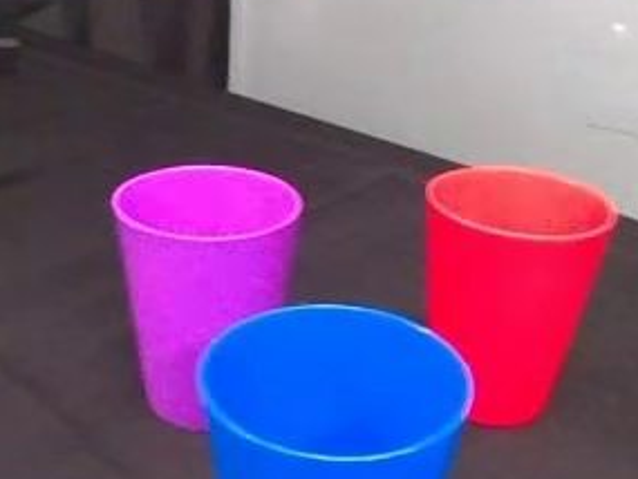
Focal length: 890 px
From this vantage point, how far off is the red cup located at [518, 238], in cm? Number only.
28.0
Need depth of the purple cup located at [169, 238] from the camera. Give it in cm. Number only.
27.3
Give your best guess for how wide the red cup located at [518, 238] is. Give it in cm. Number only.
5.4
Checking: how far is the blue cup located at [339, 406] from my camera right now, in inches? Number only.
9.7
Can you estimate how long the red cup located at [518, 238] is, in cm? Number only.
9.5
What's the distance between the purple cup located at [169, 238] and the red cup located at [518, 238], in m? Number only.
0.110
